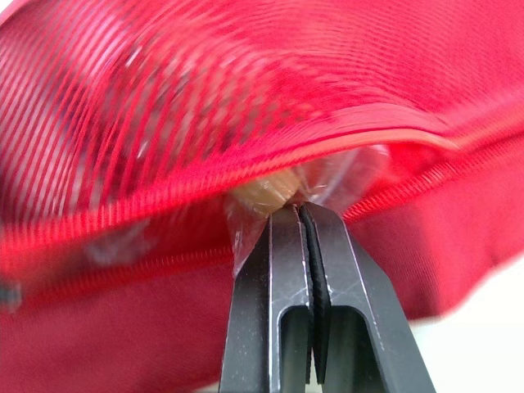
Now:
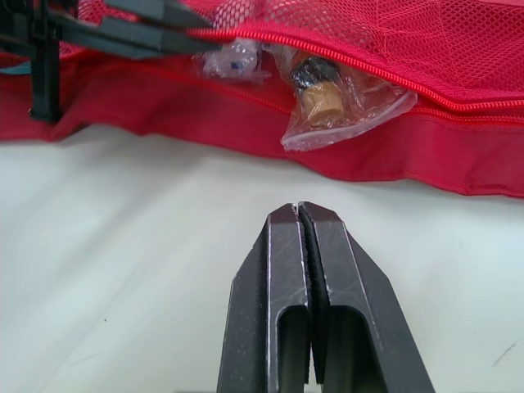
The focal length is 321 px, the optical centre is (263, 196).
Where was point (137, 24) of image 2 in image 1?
out of view
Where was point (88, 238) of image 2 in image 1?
out of view
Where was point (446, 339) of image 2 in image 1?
out of view
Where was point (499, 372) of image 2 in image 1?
out of view
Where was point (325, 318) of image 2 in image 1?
on the gripper
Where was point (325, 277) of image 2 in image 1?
on the gripper
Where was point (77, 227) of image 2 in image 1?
out of view
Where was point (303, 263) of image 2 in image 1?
on the gripper
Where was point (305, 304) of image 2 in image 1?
on the gripper
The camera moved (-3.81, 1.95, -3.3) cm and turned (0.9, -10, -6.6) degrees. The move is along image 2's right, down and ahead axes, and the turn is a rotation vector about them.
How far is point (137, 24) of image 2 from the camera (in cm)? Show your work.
In image 1: out of view, so can't triangulate
Depth by eye ≈ 14.1 cm
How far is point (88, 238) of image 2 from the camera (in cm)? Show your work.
In image 1: out of view, so can't triangulate
Depth by eye ≈ 13.3 cm
